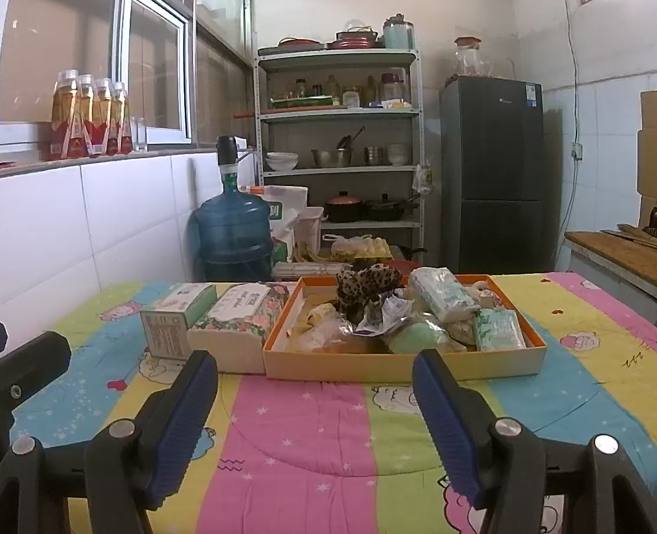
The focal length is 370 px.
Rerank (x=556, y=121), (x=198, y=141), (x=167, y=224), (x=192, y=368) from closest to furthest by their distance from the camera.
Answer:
(x=192, y=368)
(x=167, y=224)
(x=198, y=141)
(x=556, y=121)

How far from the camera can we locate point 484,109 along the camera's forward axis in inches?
69.76

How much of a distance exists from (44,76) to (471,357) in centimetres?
92.0

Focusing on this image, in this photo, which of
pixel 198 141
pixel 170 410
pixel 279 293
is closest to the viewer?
pixel 170 410

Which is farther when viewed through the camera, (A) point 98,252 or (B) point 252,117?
(B) point 252,117

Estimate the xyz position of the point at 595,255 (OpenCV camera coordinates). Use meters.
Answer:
(0.897, -0.033, 0.977)

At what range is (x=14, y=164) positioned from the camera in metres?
0.41

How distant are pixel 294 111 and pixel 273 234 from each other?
919 mm

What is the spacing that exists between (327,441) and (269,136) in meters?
2.36

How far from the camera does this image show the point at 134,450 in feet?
0.22

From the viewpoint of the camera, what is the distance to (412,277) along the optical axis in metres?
0.43

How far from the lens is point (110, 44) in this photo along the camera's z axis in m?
0.74

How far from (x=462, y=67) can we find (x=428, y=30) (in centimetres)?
41.8

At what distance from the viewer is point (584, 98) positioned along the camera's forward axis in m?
1.52

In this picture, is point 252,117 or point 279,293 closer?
point 279,293

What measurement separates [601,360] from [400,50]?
2.08 meters

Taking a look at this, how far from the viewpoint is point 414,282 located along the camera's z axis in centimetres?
42.1

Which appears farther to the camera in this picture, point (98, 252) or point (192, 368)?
point (98, 252)

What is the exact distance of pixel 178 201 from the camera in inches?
42.45

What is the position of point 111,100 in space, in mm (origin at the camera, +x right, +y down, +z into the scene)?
(-495, -380, 661)

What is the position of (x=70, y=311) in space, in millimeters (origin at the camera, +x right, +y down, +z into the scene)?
(-488, 88, 559)

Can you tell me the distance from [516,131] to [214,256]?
175.5 cm

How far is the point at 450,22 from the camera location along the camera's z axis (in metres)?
2.08
